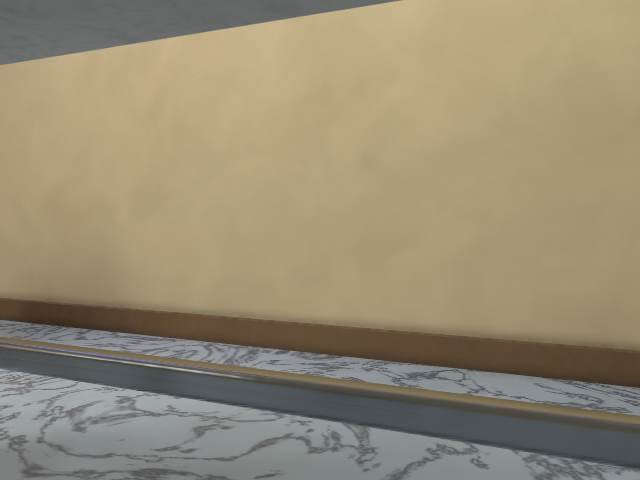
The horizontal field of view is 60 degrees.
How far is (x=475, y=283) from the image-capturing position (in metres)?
1.856

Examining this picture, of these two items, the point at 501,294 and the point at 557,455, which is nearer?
the point at 557,455

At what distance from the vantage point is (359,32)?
203.1cm

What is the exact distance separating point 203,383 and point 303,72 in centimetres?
169.1

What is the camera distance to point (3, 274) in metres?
2.775

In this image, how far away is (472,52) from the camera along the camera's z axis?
1.868 m

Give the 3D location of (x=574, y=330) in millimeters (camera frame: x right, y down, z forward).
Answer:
(795, 283, 1734)

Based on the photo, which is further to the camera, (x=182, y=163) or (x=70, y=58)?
(x=70, y=58)

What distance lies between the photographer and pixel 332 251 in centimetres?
206.4

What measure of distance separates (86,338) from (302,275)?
929 mm

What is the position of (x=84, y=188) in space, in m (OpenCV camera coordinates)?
(-1.088, -0.238, 2.564)

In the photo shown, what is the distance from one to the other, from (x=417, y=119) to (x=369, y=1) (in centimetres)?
130.6

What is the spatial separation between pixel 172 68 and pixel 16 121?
0.964 metres

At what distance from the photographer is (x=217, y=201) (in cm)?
227.0

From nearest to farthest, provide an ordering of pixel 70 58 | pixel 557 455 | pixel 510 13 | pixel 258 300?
pixel 557 455
pixel 510 13
pixel 258 300
pixel 70 58

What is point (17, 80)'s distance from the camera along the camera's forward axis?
9.023 ft

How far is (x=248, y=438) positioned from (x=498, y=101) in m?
1.330

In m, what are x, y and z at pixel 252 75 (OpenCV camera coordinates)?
(-0.269, -0.655, 2.211)

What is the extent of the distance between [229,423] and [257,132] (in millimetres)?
1275

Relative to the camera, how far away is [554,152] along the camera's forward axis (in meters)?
1.763

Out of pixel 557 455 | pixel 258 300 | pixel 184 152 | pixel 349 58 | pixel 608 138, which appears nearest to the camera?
pixel 557 455

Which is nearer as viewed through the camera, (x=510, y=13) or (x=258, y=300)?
(x=510, y=13)

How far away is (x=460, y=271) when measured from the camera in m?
1.876
